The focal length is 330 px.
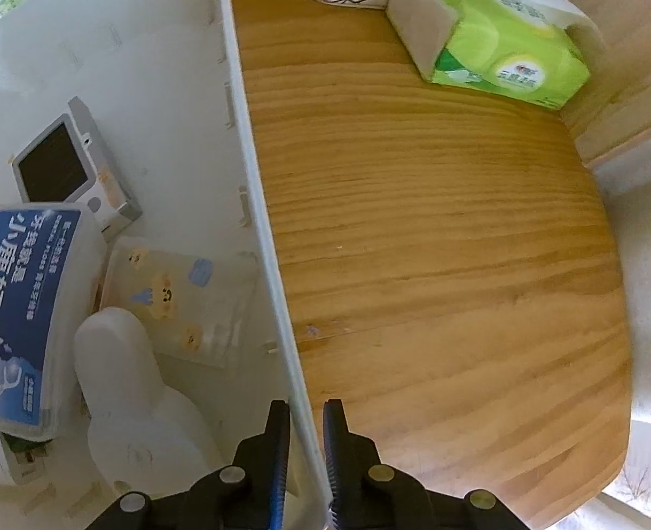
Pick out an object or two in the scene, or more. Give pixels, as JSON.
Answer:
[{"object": "clear bear-print pouch", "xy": [179, 301]}, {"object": "blue-labelled box", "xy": [14, 316]}, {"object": "white bottle", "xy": [124, 374]}, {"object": "green tissue pack", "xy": [503, 44]}]

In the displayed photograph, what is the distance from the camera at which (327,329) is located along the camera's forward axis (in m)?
0.228

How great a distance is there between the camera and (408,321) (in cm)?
23.4

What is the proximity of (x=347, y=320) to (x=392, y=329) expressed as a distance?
0.034 meters

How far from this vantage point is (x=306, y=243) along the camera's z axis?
24.0 cm

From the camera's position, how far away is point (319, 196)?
25.0 cm

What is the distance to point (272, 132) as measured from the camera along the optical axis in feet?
0.857

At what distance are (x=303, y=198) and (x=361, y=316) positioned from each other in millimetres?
98

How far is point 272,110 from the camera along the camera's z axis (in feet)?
0.878

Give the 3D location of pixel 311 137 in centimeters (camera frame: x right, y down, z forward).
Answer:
(-1.0, -10.7, 26.2)

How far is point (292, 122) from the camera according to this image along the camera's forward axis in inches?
10.42

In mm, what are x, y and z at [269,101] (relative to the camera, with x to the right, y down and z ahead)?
(-48, -150, 270)

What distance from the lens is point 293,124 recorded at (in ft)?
0.867
